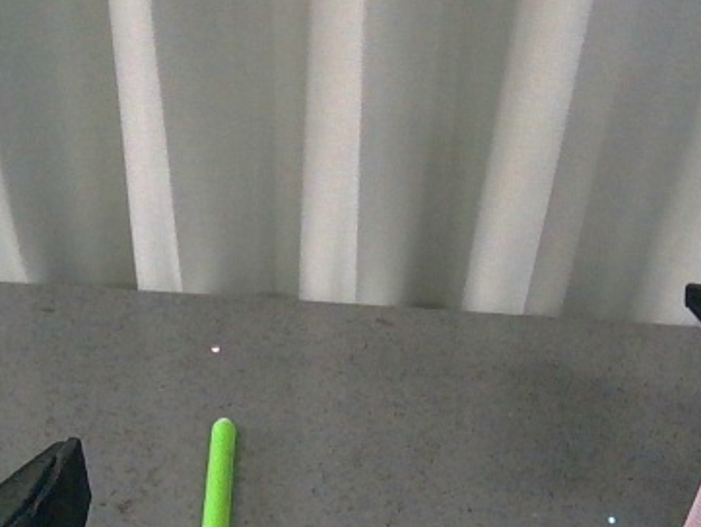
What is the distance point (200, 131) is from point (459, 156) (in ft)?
0.69

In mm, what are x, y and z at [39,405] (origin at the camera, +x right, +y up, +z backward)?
(-220, -100, -534)

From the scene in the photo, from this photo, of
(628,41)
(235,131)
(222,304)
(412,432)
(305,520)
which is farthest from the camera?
(222,304)

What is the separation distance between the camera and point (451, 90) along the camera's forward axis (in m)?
0.62

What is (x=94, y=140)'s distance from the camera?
2.147ft

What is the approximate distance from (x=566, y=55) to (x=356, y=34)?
150mm

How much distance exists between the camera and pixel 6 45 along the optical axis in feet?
1.94

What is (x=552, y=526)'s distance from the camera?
1.522 feet

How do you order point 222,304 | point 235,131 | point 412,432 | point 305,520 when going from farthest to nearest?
point 222,304, point 235,131, point 412,432, point 305,520

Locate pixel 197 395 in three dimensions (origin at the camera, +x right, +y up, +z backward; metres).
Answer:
(-0.112, -0.097, -0.557)

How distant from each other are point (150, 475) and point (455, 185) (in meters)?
0.34

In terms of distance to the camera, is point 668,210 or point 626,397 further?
point 668,210

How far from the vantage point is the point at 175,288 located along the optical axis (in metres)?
0.67

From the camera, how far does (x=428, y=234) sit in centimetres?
67.7

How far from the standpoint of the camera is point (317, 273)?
26.57 inches

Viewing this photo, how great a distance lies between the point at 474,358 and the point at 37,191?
0.39 metres

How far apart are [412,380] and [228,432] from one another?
0.516 ft

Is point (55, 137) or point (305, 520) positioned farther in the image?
point (55, 137)

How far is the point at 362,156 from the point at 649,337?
295 millimetres

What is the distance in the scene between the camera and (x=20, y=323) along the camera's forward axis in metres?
0.63

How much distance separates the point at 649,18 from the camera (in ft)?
1.92

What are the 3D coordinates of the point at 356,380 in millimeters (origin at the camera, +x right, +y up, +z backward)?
(4, -89, -587)

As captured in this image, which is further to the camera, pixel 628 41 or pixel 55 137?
pixel 55 137
